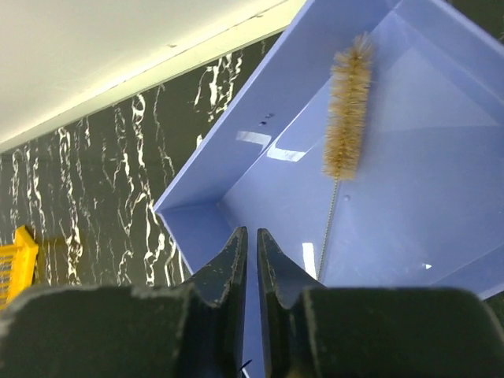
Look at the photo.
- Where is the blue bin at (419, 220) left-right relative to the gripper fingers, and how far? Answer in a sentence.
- For the fingers to line up with the blue bin, the hand should shift 11.1 cm right.
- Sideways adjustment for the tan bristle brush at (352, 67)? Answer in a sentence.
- Taken left-right from the claw, the tan bristle brush is located 6.6 cm right.
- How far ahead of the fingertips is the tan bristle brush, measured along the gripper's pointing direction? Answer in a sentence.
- Only counting the approach direction, the tan bristle brush is forward of the fingertip plane by 11.1 cm.
